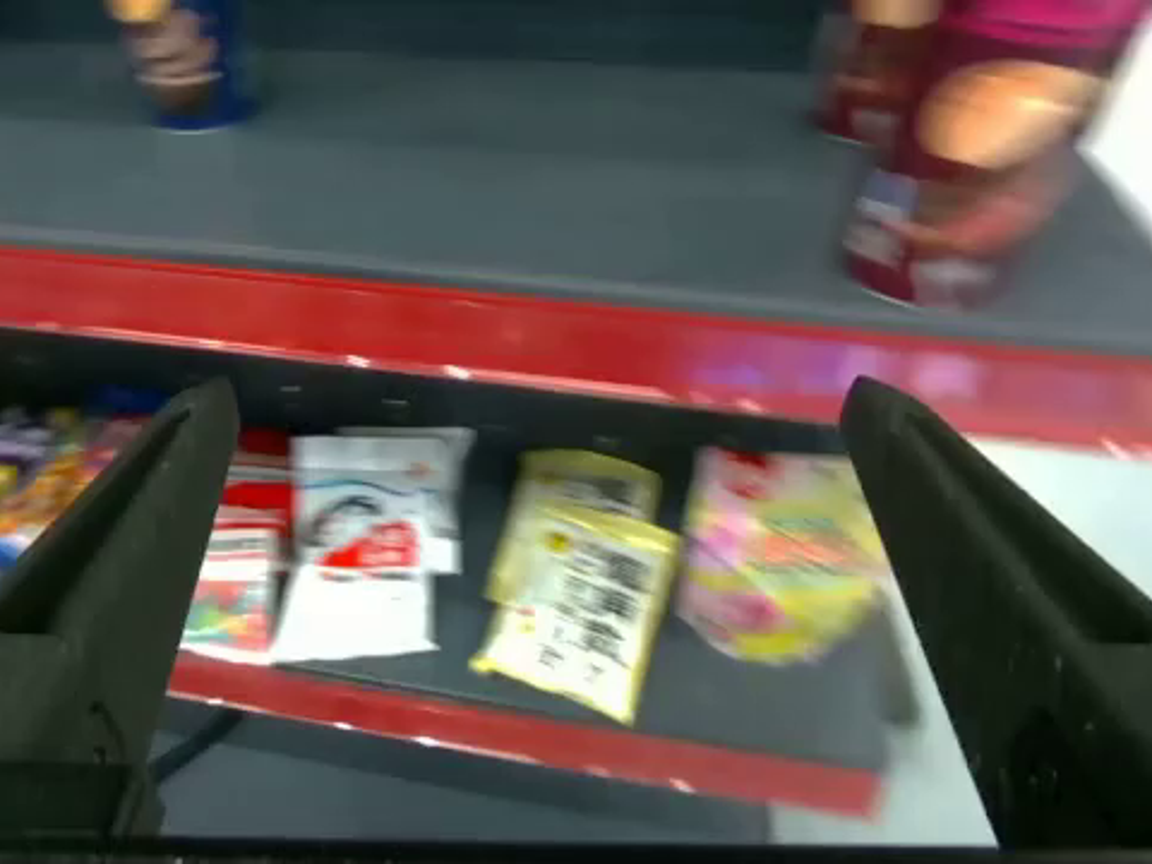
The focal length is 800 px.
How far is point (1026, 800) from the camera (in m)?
0.08
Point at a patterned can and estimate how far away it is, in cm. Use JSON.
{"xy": [202, 97], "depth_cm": 46.6}
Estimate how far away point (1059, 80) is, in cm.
26.6
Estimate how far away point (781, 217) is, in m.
0.39
